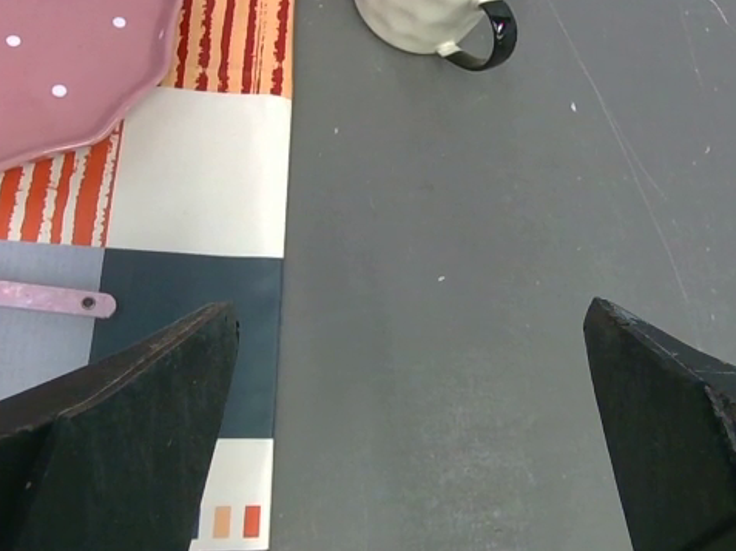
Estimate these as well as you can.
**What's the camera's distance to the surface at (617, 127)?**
40.5 cm or so.

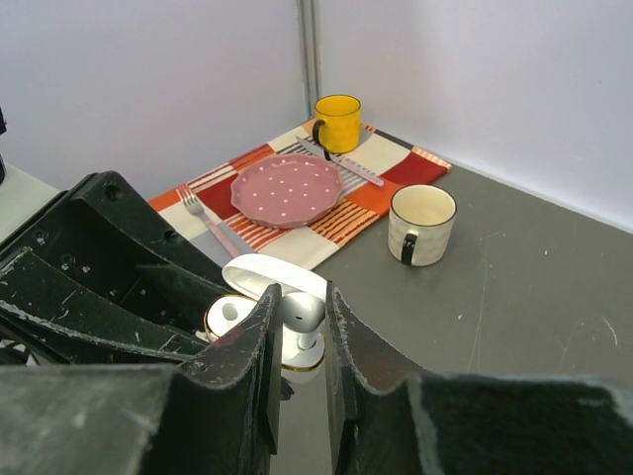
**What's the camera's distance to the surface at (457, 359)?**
45.5 cm or so.

